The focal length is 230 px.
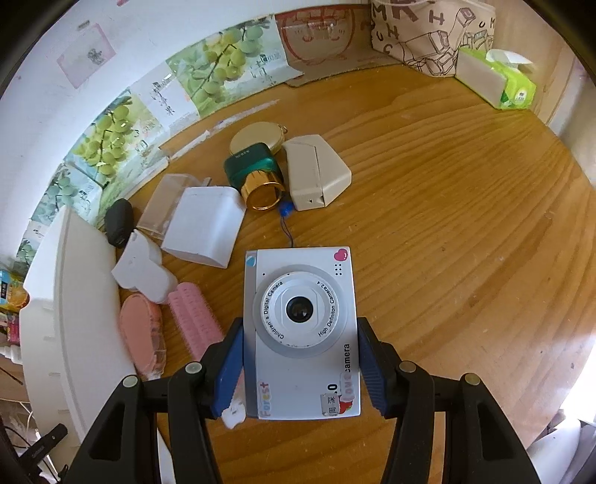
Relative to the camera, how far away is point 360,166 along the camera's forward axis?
177 mm

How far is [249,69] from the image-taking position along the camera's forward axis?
9.53 inches

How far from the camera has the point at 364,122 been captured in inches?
7.63

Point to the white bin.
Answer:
[67, 298]

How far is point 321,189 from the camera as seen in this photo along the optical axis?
0.149 meters

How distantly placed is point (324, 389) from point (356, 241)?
10.1 centimetres

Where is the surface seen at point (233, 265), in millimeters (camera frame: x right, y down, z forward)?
(-51, 2, 170)

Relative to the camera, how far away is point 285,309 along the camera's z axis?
0.103m

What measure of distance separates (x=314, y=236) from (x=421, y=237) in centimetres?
7.8

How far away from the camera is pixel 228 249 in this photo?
161 mm

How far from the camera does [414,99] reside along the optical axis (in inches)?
7.78

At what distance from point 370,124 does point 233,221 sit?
0.534 feet

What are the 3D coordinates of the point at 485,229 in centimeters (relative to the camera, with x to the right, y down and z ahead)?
(14.8, -2.7, 14.0)

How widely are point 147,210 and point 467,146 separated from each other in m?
0.320

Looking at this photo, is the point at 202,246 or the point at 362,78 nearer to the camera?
the point at 202,246

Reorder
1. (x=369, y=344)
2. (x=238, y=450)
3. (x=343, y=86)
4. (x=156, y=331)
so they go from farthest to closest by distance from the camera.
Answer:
(x=343, y=86) > (x=156, y=331) > (x=238, y=450) > (x=369, y=344)

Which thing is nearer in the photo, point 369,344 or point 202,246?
point 369,344

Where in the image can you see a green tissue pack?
(495,80)

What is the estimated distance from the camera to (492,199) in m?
0.145
